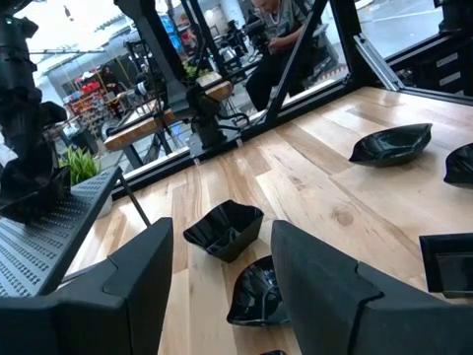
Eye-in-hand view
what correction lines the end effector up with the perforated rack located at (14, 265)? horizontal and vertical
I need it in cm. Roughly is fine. 20 cm left, then 14 cm down
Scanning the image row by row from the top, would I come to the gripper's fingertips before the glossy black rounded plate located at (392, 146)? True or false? false
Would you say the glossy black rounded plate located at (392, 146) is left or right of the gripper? right
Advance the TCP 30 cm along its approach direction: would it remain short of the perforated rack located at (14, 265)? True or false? false
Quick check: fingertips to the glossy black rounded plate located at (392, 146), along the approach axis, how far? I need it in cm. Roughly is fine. approximately 31 cm
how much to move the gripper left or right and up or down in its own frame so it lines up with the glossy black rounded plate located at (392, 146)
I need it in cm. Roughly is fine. 24 cm right, then 4 cm down
